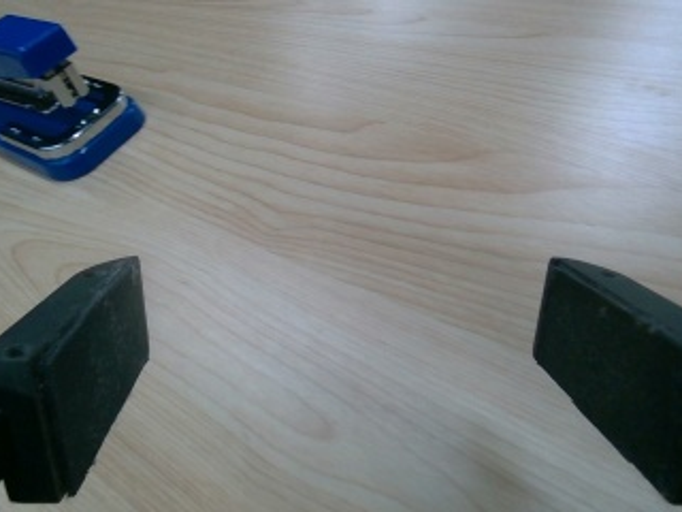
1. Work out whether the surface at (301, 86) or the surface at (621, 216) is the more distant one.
surface at (301, 86)
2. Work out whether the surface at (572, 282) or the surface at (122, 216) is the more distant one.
surface at (122, 216)
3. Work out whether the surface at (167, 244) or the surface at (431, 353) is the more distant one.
surface at (167, 244)
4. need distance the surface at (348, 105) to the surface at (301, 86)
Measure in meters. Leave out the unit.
0.032
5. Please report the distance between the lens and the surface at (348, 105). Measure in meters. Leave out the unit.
0.225
